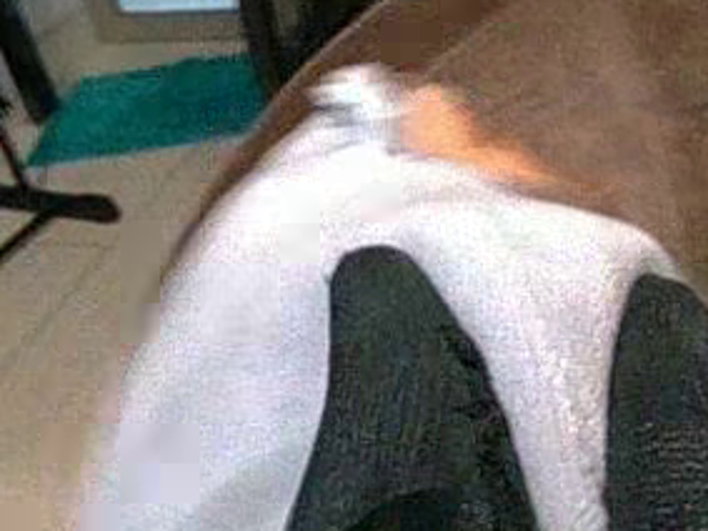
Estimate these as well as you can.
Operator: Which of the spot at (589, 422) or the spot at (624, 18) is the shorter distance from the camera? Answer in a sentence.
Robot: Comparing the spot at (589, 422) and the spot at (624, 18), the smaller distance from the camera belongs to the spot at (589, 422).
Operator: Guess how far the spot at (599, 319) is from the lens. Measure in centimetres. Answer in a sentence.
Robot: The range from the camera to the spot at (599, 319) is 7.7 centimetres.
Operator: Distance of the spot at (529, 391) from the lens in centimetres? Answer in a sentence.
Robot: The range from the camera to the spot at (529, 391) is 7.1 centimetres.
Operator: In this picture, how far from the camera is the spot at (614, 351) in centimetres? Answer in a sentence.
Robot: The estimated depth of the spot at (614, 351) from the camera is 7.5 centimetres.
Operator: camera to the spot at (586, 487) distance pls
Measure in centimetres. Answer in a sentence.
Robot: The spot at (586, 487) has a depth from the camera of 6.7 centimetres.
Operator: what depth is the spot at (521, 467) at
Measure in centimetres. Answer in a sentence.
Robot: The scene depth at the spot at (521, 467) is 6.7 centimetres.
